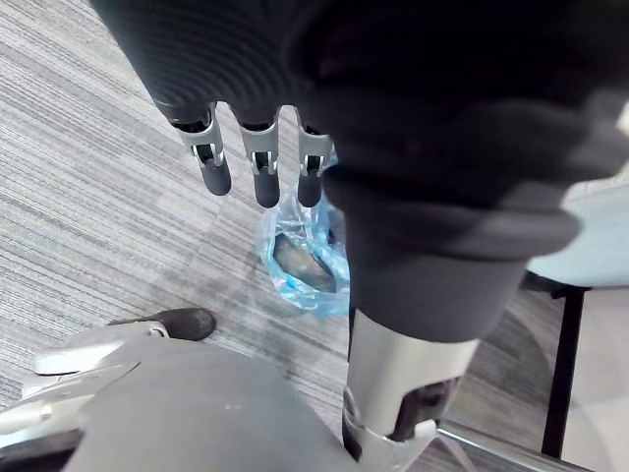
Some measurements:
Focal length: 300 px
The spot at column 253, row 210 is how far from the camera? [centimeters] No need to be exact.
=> I'd say 64 centimeters.
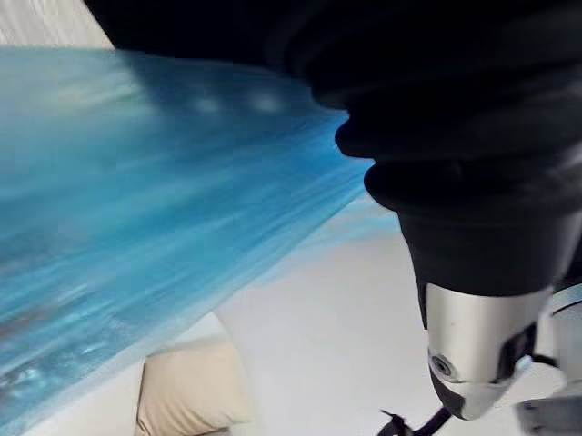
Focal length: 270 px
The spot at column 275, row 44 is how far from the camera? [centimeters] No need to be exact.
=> I'd say 8 centimeters.
